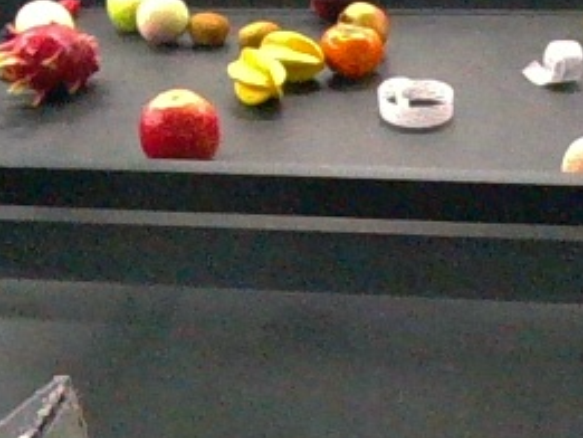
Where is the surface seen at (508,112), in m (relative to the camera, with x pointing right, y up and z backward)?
(0.285, 0.140, -1.150)

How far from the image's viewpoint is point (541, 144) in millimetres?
1071

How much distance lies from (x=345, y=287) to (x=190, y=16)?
741 millimetres

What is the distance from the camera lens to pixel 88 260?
34.39 inches

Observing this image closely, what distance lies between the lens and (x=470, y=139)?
1090mm

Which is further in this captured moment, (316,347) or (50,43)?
(50,43)

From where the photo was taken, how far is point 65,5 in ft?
5.050

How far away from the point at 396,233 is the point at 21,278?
37.2cm

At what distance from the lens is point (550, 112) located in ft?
3.743

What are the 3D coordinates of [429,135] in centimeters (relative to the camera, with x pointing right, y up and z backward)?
(17.5, 10.6, -111.0)

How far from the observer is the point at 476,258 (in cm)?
80.1

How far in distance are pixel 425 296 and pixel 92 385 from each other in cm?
30.6

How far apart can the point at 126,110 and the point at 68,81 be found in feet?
0.359

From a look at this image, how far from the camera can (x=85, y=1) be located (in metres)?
1.597

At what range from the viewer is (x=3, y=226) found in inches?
34.42

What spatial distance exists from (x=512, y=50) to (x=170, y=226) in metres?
0.715

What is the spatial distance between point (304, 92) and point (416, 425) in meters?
0.648

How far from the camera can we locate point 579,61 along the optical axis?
3.958ft

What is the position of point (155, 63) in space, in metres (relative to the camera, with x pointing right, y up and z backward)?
(-0.203, 0.235, -1.356)
